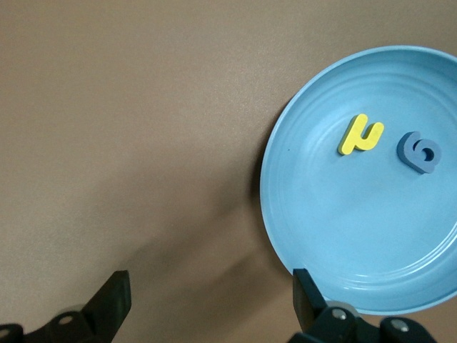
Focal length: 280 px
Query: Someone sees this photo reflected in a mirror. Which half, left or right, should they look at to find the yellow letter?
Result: left
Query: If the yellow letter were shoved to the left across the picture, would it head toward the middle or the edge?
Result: the middle
